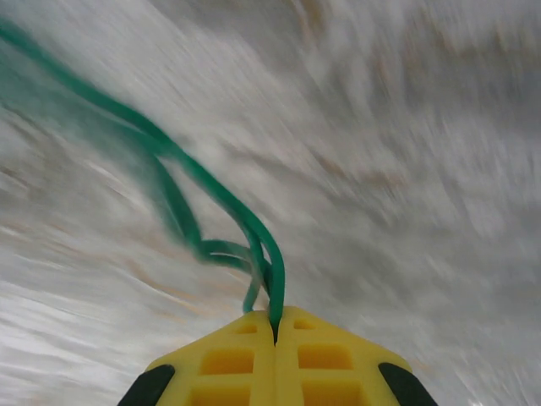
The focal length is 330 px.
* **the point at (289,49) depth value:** 0.151 m.
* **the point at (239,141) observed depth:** 0.153 m.
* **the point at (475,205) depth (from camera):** 0.131 m.
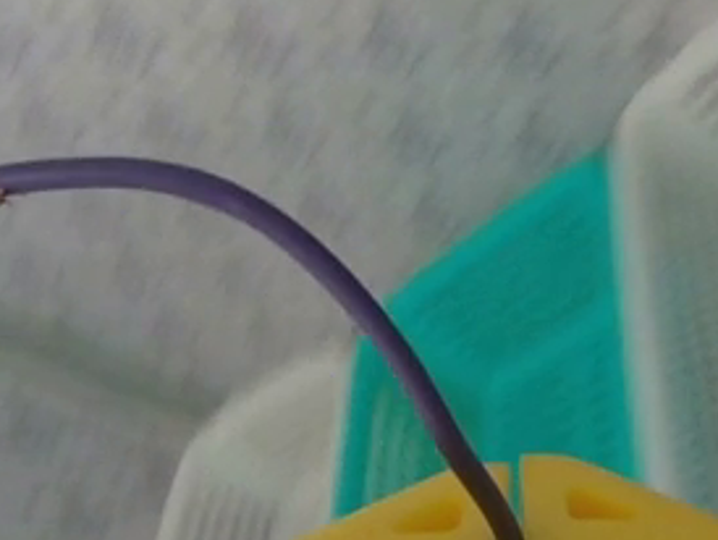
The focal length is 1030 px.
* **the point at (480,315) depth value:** 0.756 m.
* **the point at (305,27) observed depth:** 0.641 m.
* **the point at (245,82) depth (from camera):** 0.687 m.
